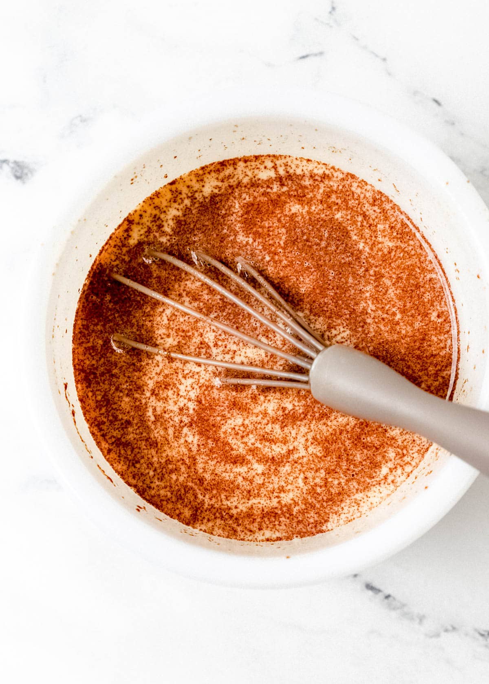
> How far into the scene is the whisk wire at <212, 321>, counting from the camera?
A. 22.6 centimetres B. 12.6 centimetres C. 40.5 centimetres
C.
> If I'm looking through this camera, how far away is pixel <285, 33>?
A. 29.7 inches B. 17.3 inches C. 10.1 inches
B.
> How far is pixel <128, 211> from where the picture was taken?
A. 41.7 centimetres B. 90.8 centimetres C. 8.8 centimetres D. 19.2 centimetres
A.
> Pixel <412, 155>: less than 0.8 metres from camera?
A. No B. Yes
B.
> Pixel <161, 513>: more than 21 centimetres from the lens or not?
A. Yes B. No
A.
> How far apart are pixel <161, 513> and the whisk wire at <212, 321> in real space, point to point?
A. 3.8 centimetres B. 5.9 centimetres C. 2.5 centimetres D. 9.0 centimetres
D.
